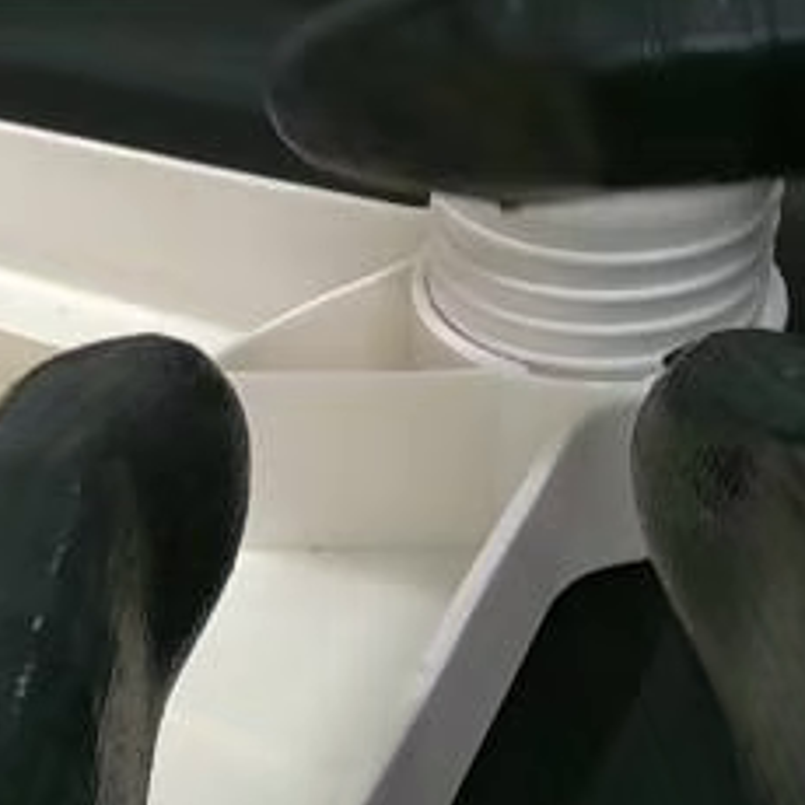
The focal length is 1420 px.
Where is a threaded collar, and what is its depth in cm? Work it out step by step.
Pixel: (607, 267)
Endpoints: (414, 293), (778, 280)
Apparent span = sqrt((778 - 414)**2 + (293 - 280)**2) = 364 px
Physical span ~ 5.2 cm
Distance = focal length * physical span / apparent span = 1420 * 5.2 / 364 = 20.3 cm
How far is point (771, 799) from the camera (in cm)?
7.7
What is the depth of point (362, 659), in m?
0.182
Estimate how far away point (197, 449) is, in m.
0.092
